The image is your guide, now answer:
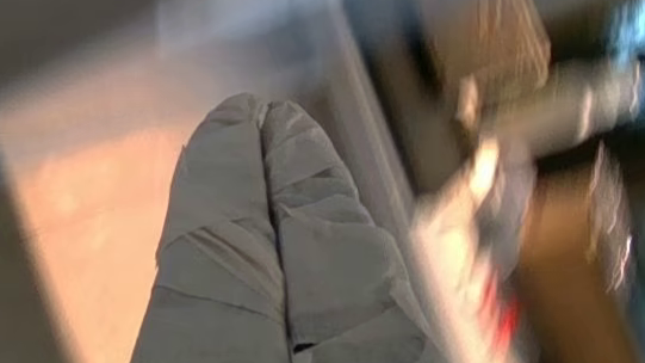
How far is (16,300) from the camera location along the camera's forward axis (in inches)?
56.16

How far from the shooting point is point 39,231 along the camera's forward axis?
60.62 inches

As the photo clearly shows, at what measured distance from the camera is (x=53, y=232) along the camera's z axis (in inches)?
62.50

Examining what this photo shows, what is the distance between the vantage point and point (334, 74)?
0.789 m

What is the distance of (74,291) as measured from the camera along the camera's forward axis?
5.159ft

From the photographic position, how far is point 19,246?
1.485 meters
